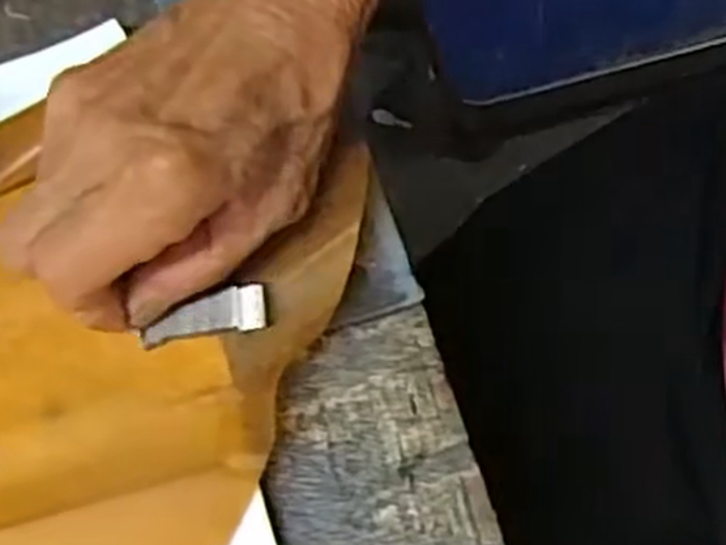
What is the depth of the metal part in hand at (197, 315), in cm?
29.0
